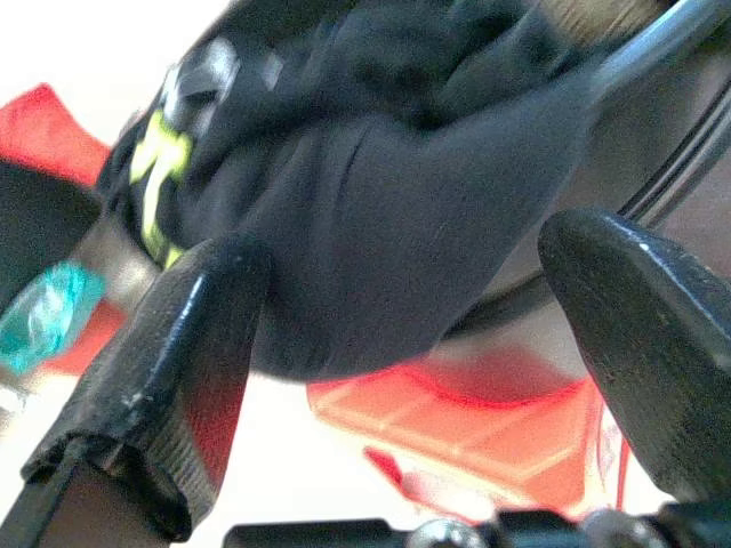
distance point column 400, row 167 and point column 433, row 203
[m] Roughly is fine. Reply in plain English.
Straight-line distance, point column 400, row 167 to point column 433, row 203: 0.01 m.

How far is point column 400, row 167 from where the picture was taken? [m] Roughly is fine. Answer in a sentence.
The distance from the camera to point column 400, row 167 is 0.10 m.

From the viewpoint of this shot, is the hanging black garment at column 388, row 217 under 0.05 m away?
No

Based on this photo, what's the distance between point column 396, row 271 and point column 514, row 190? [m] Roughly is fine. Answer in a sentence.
The direct distance between point column 396, row 271 and point column 514, row 190 works out to 0.03 m.

